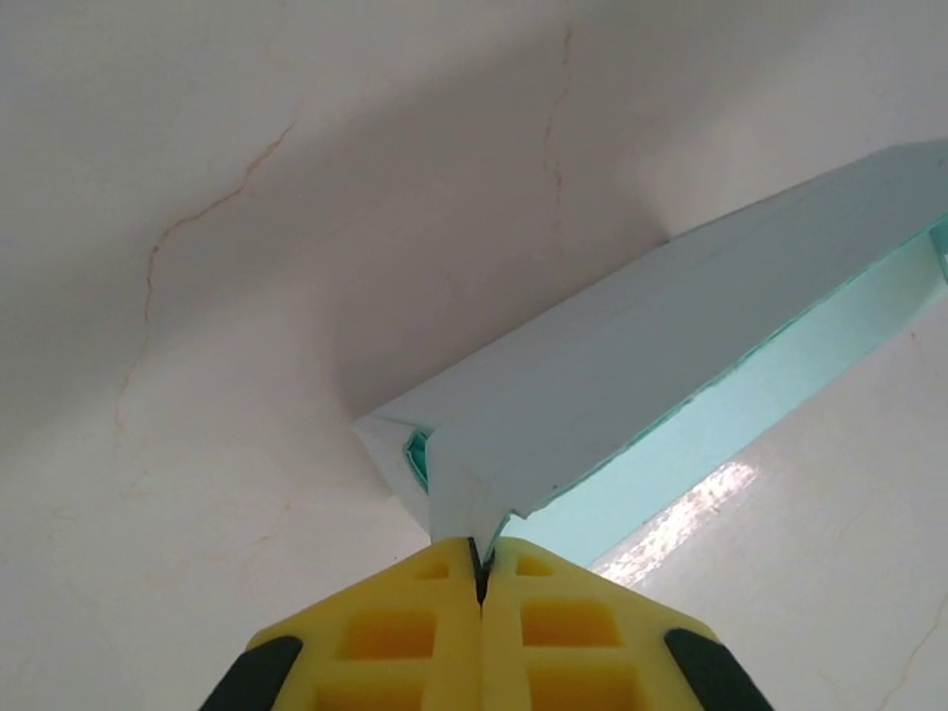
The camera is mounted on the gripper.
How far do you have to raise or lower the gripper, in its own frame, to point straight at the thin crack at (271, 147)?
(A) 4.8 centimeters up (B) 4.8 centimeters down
(A)

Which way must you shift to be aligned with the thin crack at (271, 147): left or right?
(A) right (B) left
(B)

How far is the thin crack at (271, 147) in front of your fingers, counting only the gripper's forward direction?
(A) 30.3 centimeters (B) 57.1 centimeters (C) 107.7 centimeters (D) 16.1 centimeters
(D)

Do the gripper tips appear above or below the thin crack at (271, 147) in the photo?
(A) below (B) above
(A)

